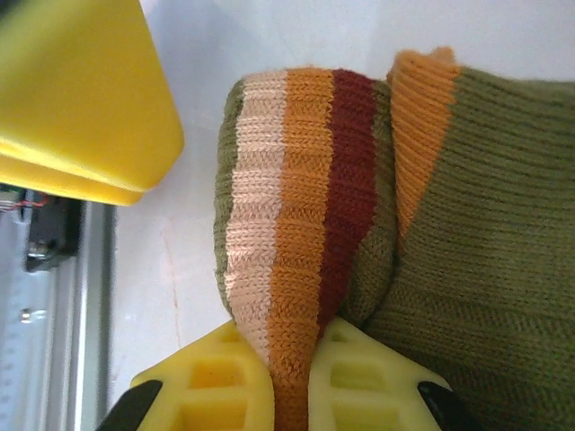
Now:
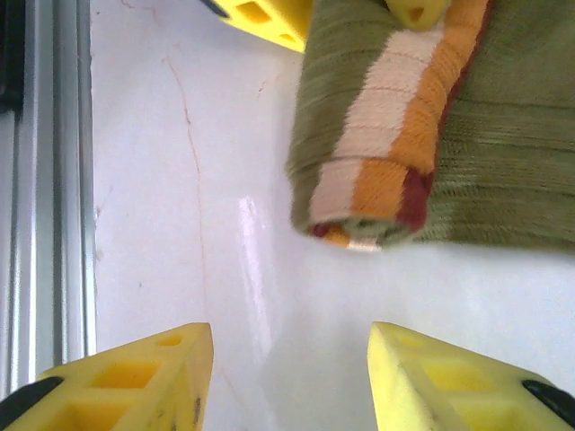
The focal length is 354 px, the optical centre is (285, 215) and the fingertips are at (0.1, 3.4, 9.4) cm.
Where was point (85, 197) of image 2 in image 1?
[108, 370]
